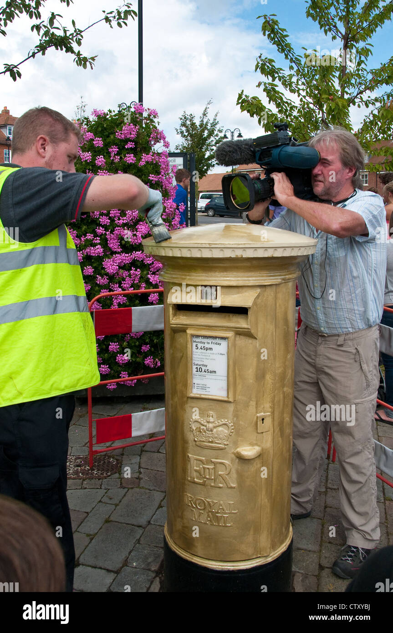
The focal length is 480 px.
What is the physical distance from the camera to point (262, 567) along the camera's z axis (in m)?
2.14

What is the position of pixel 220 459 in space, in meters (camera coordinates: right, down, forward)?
(0.10, 0.60, 2.00)

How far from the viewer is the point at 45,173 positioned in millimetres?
1766

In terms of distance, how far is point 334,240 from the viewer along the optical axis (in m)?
2.43

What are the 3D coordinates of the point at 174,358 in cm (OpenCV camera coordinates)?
(-10, 18, 209)

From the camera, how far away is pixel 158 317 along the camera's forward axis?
142 inches

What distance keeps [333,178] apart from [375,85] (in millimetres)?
3536

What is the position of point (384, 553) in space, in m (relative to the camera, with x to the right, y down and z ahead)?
(0.41, 0.52, 1.05)

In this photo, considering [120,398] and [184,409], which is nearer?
[184,409]

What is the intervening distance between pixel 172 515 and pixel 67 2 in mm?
4099

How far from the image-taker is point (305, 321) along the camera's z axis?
2652 mm

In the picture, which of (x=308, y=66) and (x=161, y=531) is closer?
(x=161, y=531)

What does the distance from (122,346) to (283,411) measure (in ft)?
8.32

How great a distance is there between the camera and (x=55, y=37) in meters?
4.11

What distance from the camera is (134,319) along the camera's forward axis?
11.7ft

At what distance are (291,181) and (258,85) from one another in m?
3.42

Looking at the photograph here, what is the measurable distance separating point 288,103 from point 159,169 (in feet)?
5.93

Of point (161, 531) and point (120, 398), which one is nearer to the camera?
point (161, 531)

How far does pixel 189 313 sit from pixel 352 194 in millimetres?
1162

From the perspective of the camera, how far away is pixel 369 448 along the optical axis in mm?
2535

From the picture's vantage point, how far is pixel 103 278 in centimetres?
437

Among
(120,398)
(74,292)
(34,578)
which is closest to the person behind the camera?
(34,578)

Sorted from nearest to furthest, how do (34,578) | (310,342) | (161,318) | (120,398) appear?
(34,578)
(310,342)
(161,318)
(120,398)
